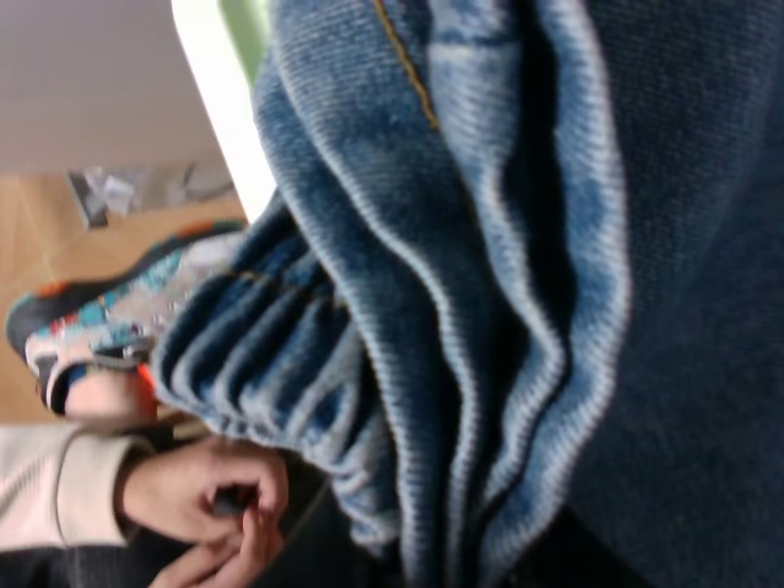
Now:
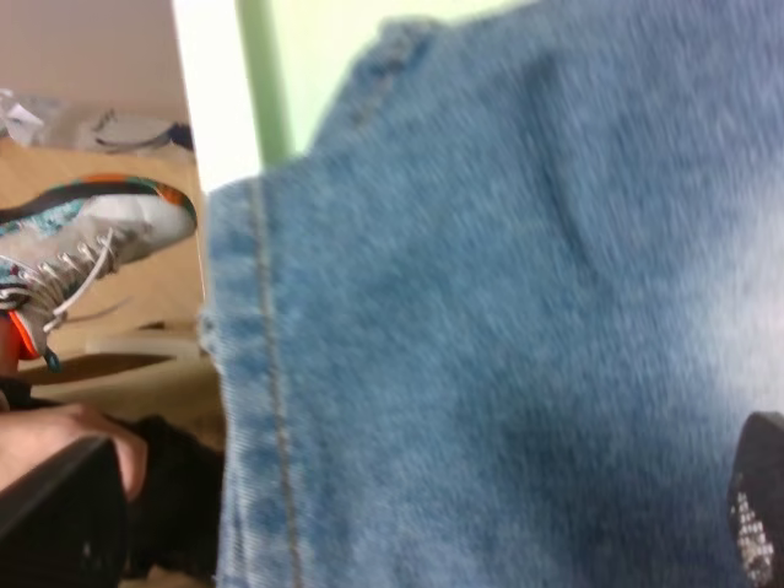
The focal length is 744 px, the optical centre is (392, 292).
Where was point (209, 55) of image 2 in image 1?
[232, 102]
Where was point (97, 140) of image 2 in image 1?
[187, 193]
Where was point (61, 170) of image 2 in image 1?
[164, 226]
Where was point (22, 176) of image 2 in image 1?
[132, 240]
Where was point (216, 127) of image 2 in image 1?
[253, 166]
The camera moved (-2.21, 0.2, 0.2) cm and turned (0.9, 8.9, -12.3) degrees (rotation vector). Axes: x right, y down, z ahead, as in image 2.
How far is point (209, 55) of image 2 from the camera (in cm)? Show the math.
Same point in image 1: (232, 102)
Lens distortion: small
With the camera's turn undone = (232, 102) rotated by (-0.9, -8.9, 12.3) degrees = (153, 63)
Disparity in x = 153 - 209 = -56 px
Pixels from centre = 153 - 392 = -239 px
Depth = (focal length × move right - pixels from centre × move ahead) / disparity = (744 × (-2.21) - (-239) × 0.2) / (-56) = (-1644.24 - (-47.8)) / (-56) = -1596.44 / (-56) = 28.5 cm
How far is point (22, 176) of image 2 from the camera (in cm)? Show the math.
Same point in image 1: (132, 240)
Lens distortion: small
With the camera's turn undone = (132, 240) rotated by (-0.9, -8.9, 12.3) degrees = (13, 178)
Disparity in x = 13 - 22 = -9 px, too small to triangulate
Depth by eye ≈ 131.1 cm
